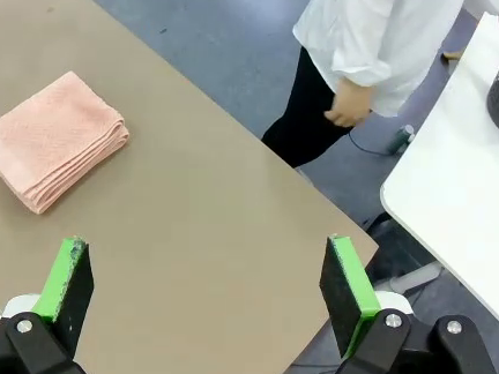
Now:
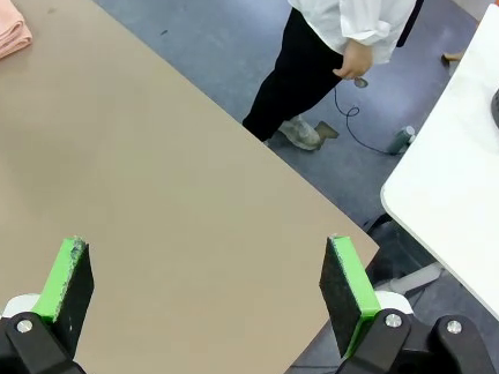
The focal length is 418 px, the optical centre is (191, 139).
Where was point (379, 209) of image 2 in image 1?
[378, 208]
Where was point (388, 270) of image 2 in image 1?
[388, 269]
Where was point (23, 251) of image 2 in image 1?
[23, 250]
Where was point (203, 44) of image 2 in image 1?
[203, 43]
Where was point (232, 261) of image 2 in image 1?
[232, 260]
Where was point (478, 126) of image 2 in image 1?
[478, 125]
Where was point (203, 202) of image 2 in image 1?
[203, 201]
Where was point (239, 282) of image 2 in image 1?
[239, 281]
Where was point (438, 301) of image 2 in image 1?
[437, 300]
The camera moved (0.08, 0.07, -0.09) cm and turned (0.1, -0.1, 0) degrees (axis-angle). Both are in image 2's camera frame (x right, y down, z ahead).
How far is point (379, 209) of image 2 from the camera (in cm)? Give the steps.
In image 1: (378, 208)
Lens distortion: too large to triangulate
Depth by eye: about 180.7 cm
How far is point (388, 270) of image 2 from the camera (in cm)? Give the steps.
In image 1: (388, 269)
Lens distortion: too large to triangulate
Depth by eye: about 161.5 cm
